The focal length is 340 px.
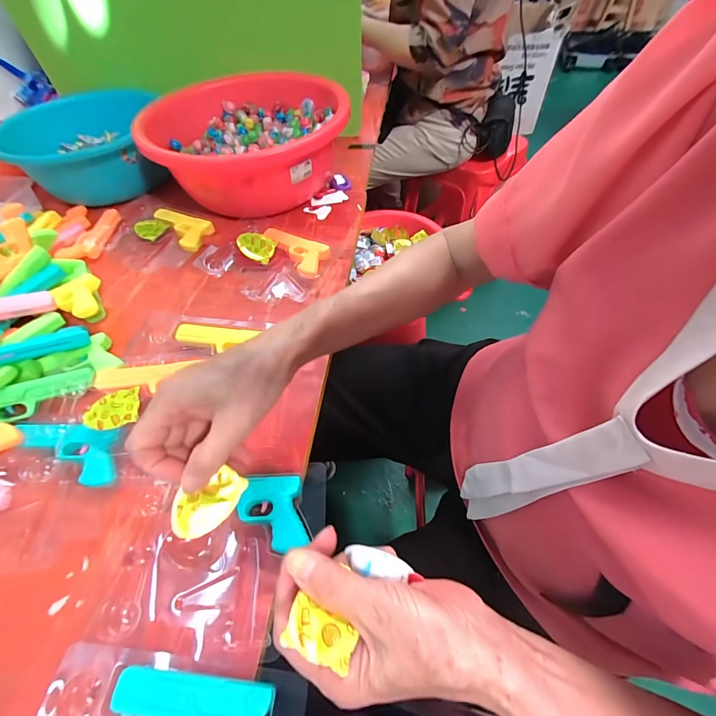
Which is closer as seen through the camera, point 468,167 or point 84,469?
point 84,469

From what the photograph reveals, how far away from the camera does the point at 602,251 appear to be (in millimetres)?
199

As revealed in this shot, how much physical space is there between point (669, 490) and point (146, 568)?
366 millimetres

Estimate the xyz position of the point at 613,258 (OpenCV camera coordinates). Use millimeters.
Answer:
(146, -57, 195)

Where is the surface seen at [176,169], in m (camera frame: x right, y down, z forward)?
(-0.244, -0.254, 0.462)

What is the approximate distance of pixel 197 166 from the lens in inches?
17.50

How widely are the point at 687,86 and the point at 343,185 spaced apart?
488 mm

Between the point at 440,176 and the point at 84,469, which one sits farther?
the point at 440,176

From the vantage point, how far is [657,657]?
28.4 centimetres

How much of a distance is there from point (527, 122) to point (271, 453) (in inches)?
62.33

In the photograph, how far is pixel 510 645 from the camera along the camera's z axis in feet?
0.64

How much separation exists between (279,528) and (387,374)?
0.28 metres

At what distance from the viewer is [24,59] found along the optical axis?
2.754ft

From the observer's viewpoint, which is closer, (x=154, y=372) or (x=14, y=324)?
(x=154, y=372)

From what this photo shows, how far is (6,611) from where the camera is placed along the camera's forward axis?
0.27 m

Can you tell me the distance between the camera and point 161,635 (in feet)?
0.83

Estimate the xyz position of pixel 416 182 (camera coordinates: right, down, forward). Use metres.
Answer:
(0.200, -0.604, 1.178)

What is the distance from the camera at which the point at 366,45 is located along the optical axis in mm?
821

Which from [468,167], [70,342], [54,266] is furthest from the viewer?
[468,167]

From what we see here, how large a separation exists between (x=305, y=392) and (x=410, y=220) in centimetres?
63.2

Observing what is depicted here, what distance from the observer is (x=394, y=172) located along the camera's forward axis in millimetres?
1000

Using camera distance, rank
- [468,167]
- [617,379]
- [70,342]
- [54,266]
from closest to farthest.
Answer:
[617,379] → [70,342] → [54,266] → [468,167]

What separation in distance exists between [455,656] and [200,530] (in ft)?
0.58
